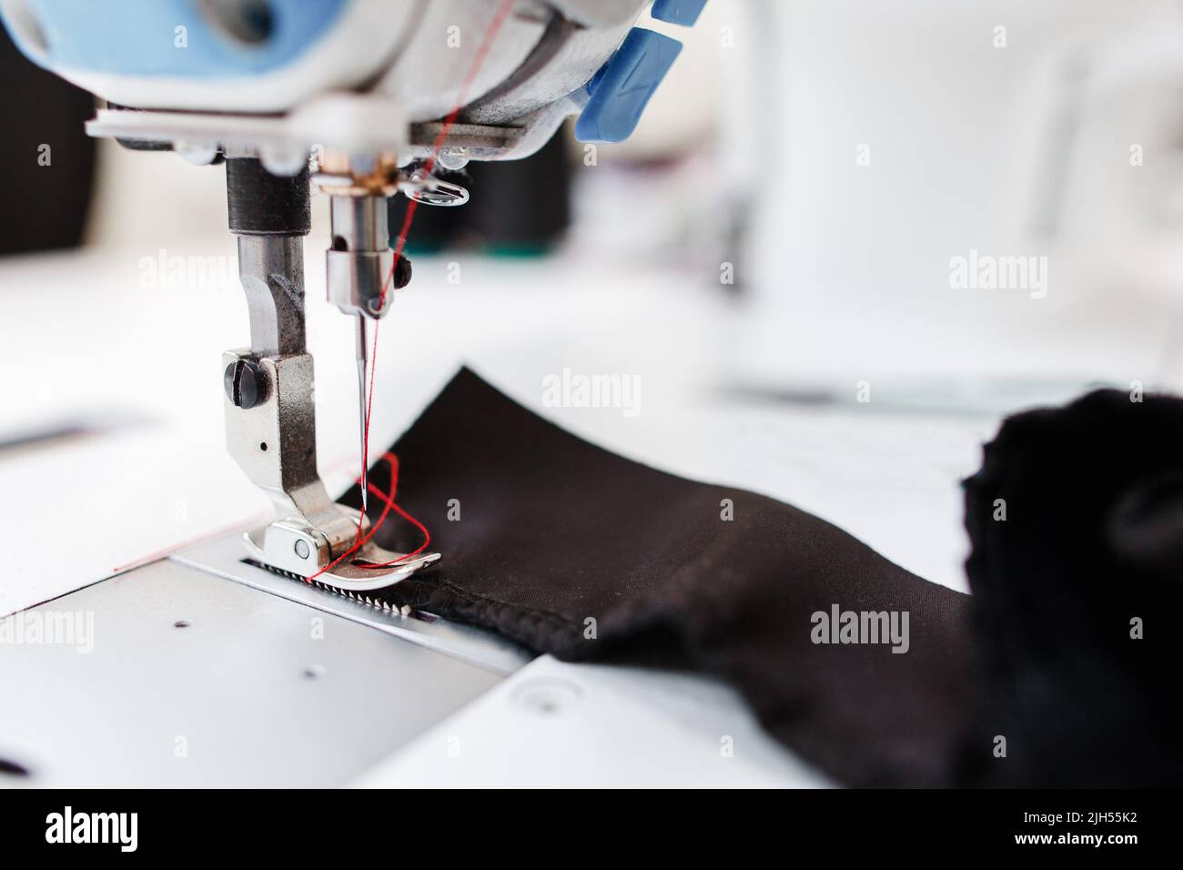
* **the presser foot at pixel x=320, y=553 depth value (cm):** 18.5
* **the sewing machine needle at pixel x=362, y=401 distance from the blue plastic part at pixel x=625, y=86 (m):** 0.055
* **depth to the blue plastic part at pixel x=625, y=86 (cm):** 19.3
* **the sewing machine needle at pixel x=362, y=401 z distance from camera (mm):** 184
